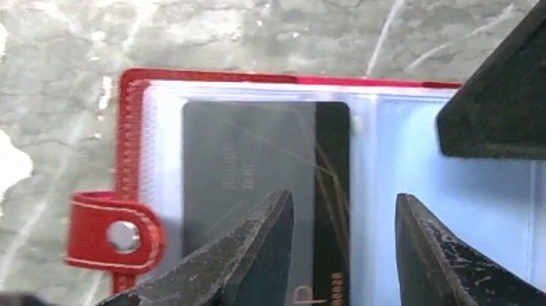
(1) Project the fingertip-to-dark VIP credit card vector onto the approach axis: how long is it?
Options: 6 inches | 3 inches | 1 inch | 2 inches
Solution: 1 inch
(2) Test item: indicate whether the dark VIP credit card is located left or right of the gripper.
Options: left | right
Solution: left
